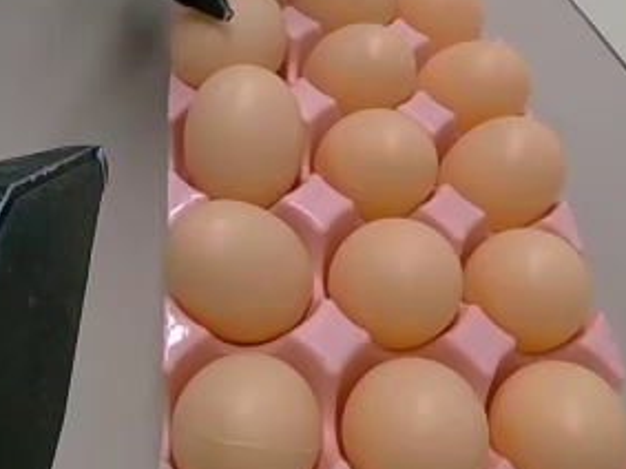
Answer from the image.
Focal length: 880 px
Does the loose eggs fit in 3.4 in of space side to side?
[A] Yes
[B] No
[A]
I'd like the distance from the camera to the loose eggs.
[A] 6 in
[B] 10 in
[B]
